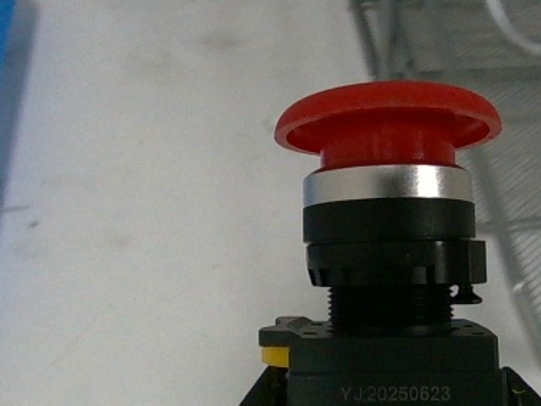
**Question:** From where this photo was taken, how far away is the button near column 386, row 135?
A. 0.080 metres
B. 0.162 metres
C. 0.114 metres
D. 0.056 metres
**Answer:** A.

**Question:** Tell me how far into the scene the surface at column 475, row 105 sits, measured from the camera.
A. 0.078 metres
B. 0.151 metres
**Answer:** A.

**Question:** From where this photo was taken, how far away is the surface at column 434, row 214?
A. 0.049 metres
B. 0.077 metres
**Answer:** B.

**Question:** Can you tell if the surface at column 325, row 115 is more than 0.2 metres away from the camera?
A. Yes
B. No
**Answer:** B.

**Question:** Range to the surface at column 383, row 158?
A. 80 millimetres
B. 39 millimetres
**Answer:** A.

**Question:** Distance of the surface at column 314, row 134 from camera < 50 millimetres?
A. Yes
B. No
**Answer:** B.

